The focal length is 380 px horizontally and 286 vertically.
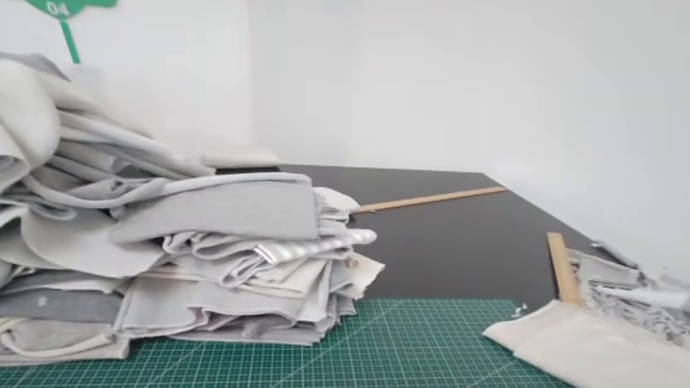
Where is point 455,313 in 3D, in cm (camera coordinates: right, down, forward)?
(14.1, 19.7, 45.3)

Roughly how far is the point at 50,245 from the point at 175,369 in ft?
0.623

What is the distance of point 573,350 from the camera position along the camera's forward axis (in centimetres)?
36.9

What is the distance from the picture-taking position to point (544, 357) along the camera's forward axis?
0.362m

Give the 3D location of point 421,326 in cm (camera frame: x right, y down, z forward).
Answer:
(9.2, 20.5, 41.9)

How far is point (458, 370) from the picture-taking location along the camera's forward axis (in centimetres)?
34.9

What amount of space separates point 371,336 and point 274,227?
0.198 m

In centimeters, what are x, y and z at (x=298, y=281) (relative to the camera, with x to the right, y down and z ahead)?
(-4.5, 11.0, 35.7)

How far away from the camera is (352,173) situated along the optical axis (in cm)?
114.7

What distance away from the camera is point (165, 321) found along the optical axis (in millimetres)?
350

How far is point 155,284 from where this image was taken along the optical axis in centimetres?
39.5

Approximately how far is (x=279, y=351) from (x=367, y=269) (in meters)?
0.165

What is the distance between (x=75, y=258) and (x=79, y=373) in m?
0.146

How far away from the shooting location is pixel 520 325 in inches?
16.45

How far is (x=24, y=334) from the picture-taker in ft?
1.050

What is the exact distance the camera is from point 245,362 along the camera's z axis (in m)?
0.340
